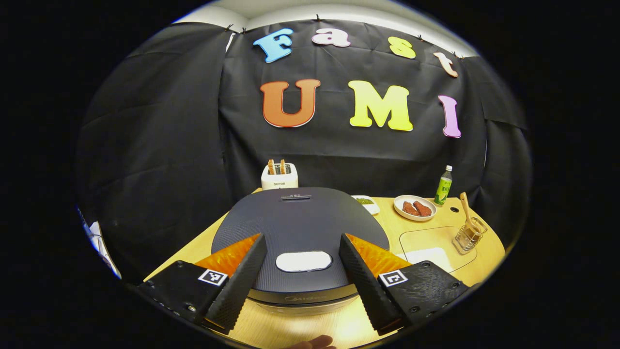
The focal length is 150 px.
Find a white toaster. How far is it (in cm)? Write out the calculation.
Position in the image: (279, 177)
Opposite edges: (261, 177), (297, 174)
Apparent size = √((297 − 261)² + (177 − 174)²) = 36 px
Real size ≈ 12.1 cm
Distance from the camera = focal length × real size / apparent size = 150 × 12.1 / 36 = 50.4 cm
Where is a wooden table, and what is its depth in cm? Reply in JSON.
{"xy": [436, 223], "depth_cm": 40.0}
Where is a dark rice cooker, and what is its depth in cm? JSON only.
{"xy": [301, 218], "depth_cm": 20.1}
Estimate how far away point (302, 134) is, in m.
0.70
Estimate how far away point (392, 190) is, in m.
0.73
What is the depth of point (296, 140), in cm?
70.6
